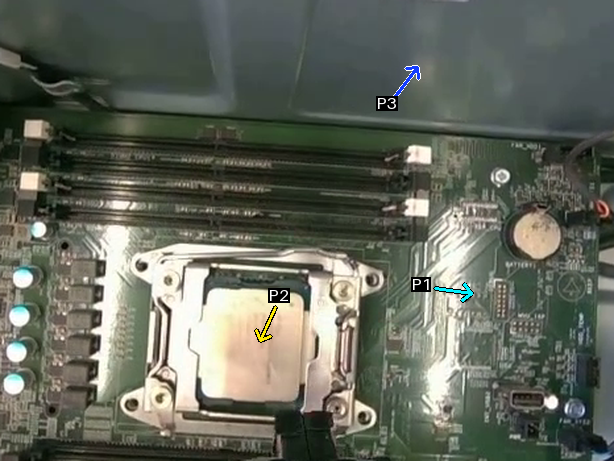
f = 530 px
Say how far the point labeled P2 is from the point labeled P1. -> approximately 9.0 centimetres
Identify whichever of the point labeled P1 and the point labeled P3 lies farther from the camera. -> the point labeled P1
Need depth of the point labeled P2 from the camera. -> approximately 20.3 centimetres
